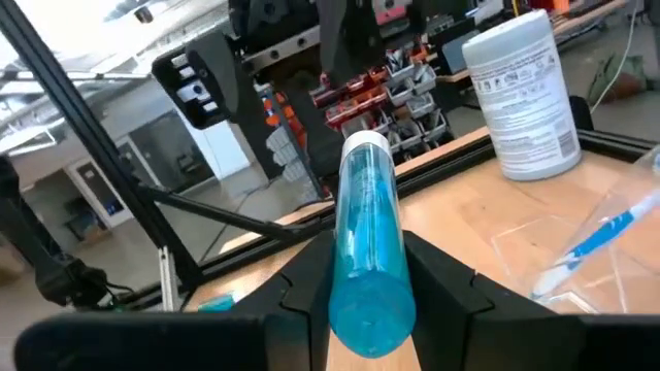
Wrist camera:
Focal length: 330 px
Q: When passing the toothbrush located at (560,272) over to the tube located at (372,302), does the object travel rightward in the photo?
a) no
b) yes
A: a
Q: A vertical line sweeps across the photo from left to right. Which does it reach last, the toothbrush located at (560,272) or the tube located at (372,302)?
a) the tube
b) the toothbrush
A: b
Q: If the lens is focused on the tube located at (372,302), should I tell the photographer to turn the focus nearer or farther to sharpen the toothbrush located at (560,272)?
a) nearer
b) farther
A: b
